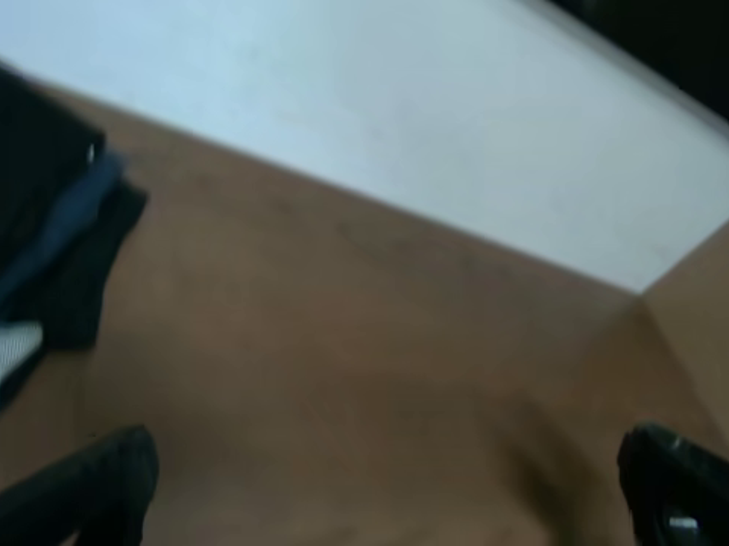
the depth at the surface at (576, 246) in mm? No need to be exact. 964 millimetres
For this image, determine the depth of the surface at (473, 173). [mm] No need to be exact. 810 millimetres
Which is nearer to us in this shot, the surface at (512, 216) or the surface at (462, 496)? the surface at (462, 496)
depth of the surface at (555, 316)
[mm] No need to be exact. 872 millimetres
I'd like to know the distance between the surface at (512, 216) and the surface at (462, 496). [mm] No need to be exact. 526 millimetres
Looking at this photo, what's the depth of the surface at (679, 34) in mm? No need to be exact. 710 millimetres
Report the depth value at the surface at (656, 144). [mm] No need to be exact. 802 millimetres
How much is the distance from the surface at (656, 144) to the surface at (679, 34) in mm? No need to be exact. 172 millimetres
